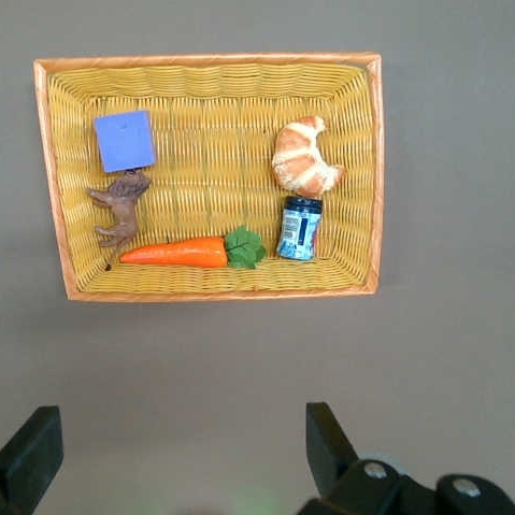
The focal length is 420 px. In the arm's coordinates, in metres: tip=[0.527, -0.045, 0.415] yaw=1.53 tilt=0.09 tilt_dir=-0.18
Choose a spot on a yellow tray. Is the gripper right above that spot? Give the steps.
Yellow tray: pixel (218, 106)
Where the gripper would land: (205, 244)
Offset right in the picture ≈ 0.020 m
Offset up in the picture ≈ 0.173 m
Picture right, in the arm's axes = (cos(yaw), sin(yaw)) = (cos(1.53), sin(1.53)) = (0.041, 0.999)
Picture up, in the arm's axes = (-sin(yaw), cos(yaw)) = (-0.999, 0.041)
Move = offset right × picture right + offset up × picture up = 0.020 × (0.041, 0.999) + 0.173 × (-0.999, 0.041) = (-0.172, 0.027) m
Goal = tip + move = (0.527, -0.045) + (-0.172, 0.027) = (0.355, -0.018) m
Distance to move = √((-0.172)² + 0.027²) = 0.174 m
Lined up (within 0.02 m)? 0.174 ≥ 0.02, so no
